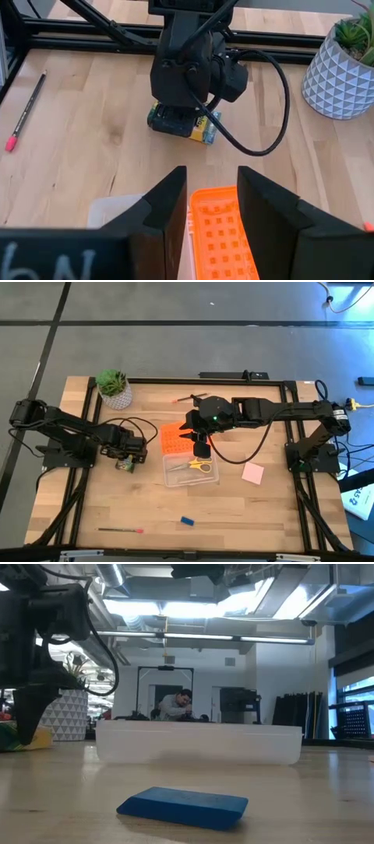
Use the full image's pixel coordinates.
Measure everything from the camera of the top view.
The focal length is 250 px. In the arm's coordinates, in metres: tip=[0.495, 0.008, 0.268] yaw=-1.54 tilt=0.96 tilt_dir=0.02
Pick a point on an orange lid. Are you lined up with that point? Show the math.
Orange lid: pixel (216, 233)
Spot straight below the gripper: (190, 268)
Offset right in the image ≈ 0.037 m
Offset up in the image ≈ 0.044 m
Image right, in the arm's axes = (cos(yaw), sin(yaw)) = (cos(-1.54), sin(-1.54)) = (0.031, -1.000)
Image up, in the arm's axes = (-sin(yaw), cos(yaw)) = (1.000, 0.031)
Move = offset right × image right + offset up × image up = 0.037 × (0.031, -1.000) + 0.044 × (1.000, 0.031) = (0.045, -0.036) m
New position = tip + move = (0.495, 0.008) + (0.045, -0.036) = (0.540, -0.028) m
Length of the move = √(0.045² + (-0.036)²) = 0.058 m
Lined up (within 0.02 m)? 0.058 ≥ 0.02, so no
